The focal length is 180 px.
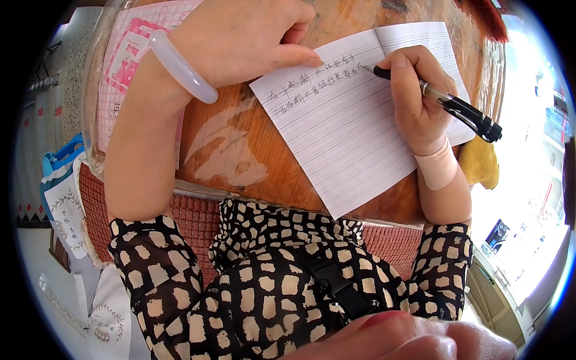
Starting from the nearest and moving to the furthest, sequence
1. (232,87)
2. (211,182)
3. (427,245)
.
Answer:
(232,87), (211,182), (427,245)

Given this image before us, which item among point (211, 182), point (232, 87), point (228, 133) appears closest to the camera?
point (232, 87)

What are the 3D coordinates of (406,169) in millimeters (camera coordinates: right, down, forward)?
(150, -18, 214)

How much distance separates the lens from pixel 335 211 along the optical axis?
0.231m

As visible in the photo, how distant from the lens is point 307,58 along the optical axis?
0.127 metres

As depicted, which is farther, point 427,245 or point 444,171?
point 427,245

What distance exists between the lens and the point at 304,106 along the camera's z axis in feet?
0.536

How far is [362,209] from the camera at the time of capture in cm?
24.0

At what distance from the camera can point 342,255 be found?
0.758 feet

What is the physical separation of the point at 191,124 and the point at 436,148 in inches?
9.75

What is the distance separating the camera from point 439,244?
197 millimetres

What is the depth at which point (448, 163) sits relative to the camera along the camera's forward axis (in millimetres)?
154

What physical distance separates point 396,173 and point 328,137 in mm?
110

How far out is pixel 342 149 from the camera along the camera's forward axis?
0.190 m

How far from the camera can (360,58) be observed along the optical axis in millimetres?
146

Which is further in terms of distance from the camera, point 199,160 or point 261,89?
point 199,160

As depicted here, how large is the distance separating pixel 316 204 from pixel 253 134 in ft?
0.367

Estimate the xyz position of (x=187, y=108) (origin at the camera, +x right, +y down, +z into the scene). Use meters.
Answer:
(-0.107, -0.074, 0.150)

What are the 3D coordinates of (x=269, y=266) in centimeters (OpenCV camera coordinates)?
(-2.9, 9.6, 19.4)

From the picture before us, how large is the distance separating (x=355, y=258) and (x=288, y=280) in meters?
0.096

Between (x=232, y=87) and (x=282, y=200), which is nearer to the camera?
(x=232, y=87)

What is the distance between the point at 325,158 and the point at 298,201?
0.205ft

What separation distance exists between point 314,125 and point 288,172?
0.058 metres
